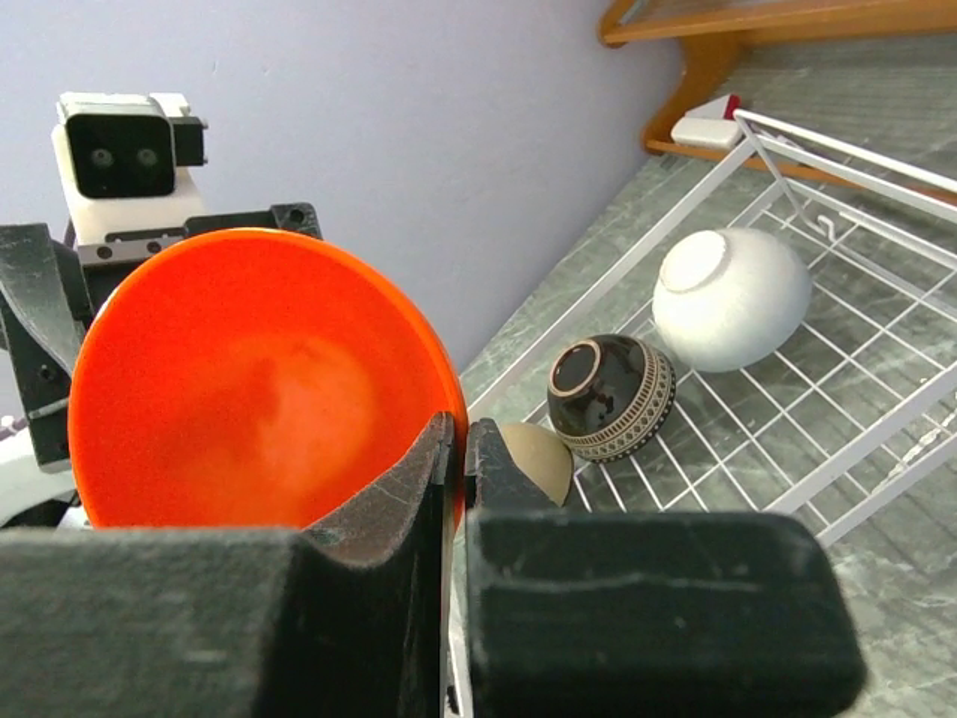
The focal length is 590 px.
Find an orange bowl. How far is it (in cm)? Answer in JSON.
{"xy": [257, 374], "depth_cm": 17.5}
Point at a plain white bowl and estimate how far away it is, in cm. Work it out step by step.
Pixel: (733, 290)
Edge pixels: (654, 299), (809, 299)
Apparent size = 809 - 654 = 155 px
Actual size: about 10.7 cm
Depth = focal length * actual size / apparent size = 590 * 10.7 / 155 = 40.7 cm
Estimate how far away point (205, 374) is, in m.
0.170
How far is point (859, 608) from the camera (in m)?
0.032
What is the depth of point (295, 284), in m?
0.156
